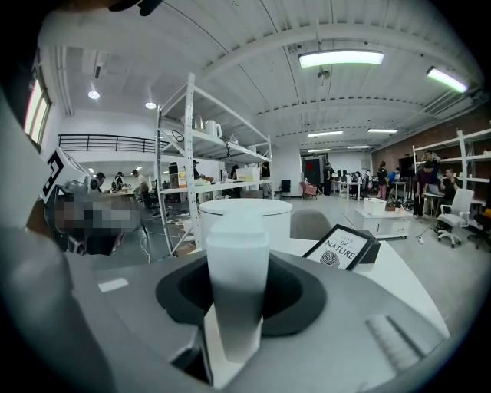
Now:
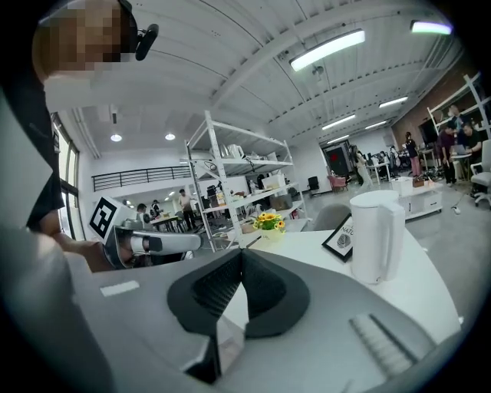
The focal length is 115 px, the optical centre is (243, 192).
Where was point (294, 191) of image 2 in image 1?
[267, 189]
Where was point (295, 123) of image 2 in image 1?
[283, 124]
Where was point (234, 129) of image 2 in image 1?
[219, 104]
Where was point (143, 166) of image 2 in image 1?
[115, 132]
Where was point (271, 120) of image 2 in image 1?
[260, 112]
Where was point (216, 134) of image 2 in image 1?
[195, 102]
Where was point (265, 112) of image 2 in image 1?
[257, 102]
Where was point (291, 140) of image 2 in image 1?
[275, 139]
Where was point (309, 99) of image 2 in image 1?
[304, 102]
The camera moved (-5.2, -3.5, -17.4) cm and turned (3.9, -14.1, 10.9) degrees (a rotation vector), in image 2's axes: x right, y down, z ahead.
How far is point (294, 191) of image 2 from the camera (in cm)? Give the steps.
In image 1: (267, 189)
Lens distortion: small
Corrected for the turn = (267, 189) rotated by (-3.9, 14.1, -10.9) degrees = (298, 189)
Parallax in x = 298 - 294 = 4 px, too small to triangulate
Estimated depth: about 520.8 cm
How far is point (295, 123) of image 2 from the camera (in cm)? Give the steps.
In image 1: (283, 124)
Lens distortion: too large to triangulate
Estimated depth: about 335.7 cm
